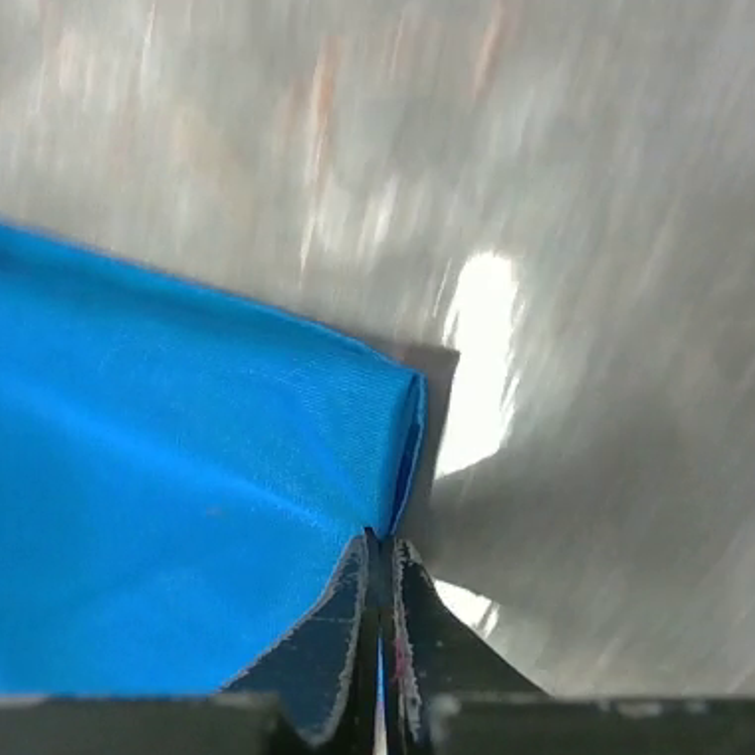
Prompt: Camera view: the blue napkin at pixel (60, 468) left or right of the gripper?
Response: That's left.

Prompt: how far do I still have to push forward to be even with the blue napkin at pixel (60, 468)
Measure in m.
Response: It's 0.035 m.

